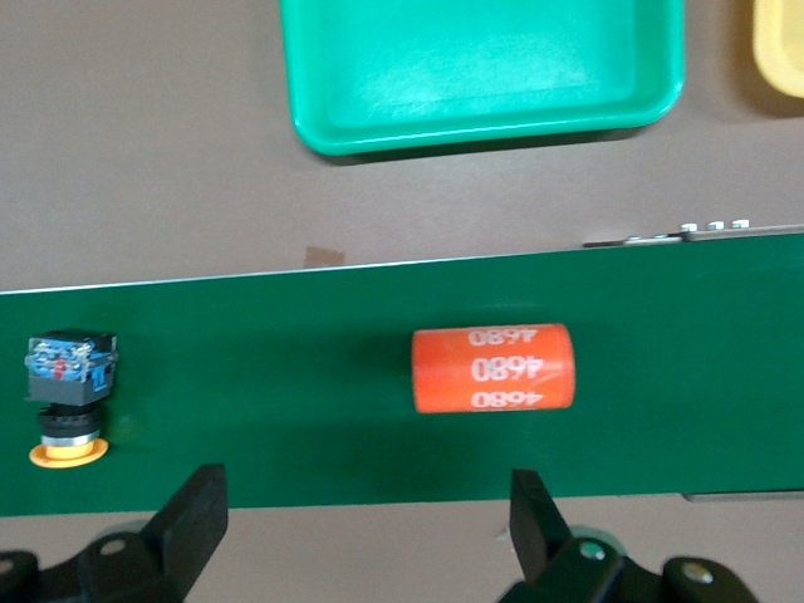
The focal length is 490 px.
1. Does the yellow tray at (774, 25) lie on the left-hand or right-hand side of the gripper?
right
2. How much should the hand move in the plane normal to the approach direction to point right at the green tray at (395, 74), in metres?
right 0.006 metres, then up 0.198 metres
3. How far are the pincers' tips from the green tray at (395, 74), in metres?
roughly 0.280 metres
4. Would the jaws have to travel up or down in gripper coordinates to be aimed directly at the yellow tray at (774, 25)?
up
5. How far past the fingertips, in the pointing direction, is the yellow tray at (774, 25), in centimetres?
roughly 15.1 centimetres
